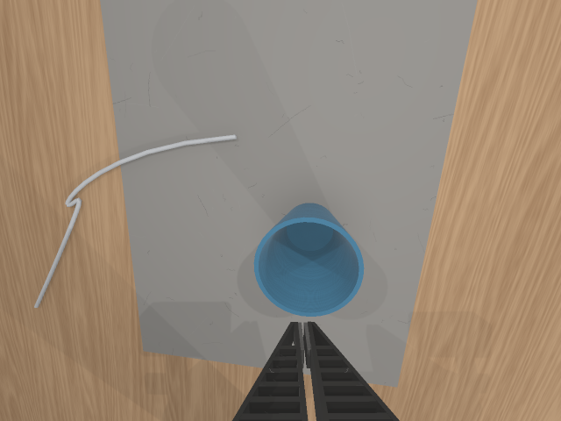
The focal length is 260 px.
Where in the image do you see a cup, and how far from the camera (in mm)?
(308, 263), 224 mm

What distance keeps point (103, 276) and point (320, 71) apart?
0.994 ft

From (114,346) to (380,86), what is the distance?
1.301 feet

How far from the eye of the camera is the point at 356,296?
25.4 cm

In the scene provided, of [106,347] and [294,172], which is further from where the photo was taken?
[106,347]

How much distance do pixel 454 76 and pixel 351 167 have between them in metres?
0.099

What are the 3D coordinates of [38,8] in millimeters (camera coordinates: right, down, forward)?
(-207, -173, 221)

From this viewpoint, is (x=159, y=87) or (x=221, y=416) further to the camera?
(x=221, y=416)

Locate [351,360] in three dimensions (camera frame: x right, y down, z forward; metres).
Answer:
(0.075, 0.159, 0.274)

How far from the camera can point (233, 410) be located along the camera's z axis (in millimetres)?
315

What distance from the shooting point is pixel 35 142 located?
0.255 m

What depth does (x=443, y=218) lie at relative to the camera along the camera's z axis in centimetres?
22.4

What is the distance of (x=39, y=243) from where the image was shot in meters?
0.286

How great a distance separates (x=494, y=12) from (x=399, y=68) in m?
0.070

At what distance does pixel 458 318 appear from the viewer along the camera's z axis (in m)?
0.247

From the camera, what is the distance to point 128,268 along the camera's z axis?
0.918 ft

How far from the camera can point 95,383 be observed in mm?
333

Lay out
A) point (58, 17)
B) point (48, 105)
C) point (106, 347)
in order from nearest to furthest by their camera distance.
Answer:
1. point (58, 17)
2. point (48, 105)
3. point (106, 347)
